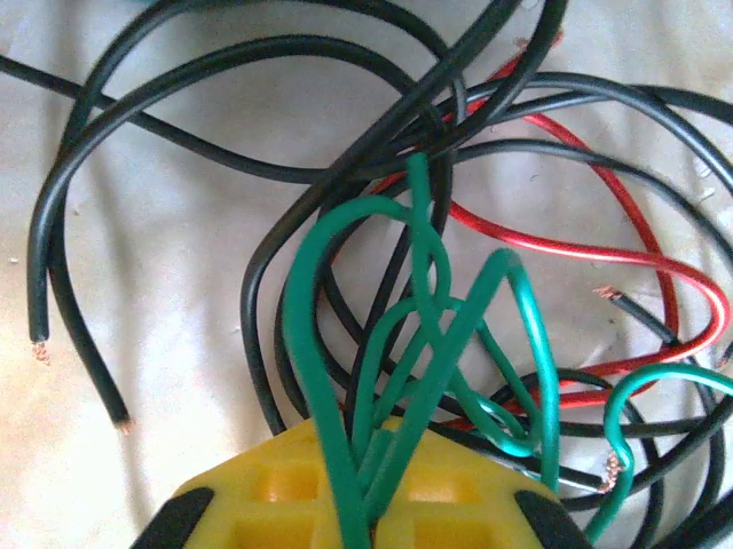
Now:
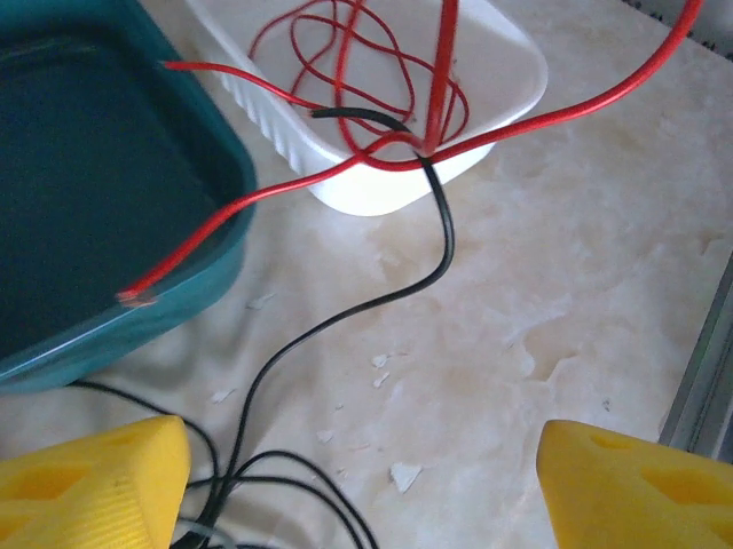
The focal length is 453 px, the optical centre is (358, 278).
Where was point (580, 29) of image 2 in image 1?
out of view
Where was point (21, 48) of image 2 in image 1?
out of view
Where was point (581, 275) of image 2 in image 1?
out of view
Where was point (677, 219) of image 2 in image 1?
out of view
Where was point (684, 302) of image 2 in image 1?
out of view
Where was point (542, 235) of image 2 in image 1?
out of view
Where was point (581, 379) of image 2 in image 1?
out of view
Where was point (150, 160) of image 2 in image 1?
out of view
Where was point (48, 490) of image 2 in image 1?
on the gripper
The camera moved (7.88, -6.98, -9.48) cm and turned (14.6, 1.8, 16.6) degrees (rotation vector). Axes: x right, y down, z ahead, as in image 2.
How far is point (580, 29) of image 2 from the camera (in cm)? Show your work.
In image 1: out of view, so can't triangulate
Depth by eye ≈ 38.5 cm
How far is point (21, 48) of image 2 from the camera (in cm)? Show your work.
In image 1: out of view, so can't triangulate
Depth by eye ≈ 28.2 cm
